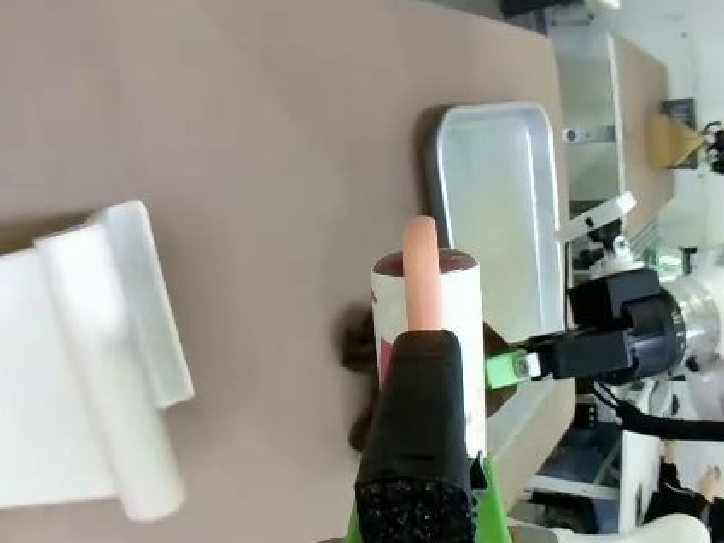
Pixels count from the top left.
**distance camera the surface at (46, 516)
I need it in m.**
0.257

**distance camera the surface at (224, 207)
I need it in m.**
0.357

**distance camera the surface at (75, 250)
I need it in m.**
0.187

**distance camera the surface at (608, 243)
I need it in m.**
0.479

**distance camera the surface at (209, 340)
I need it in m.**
0.346

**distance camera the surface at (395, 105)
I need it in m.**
0.503

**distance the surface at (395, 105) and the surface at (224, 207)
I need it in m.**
0.207

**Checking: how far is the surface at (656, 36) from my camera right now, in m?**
3.246

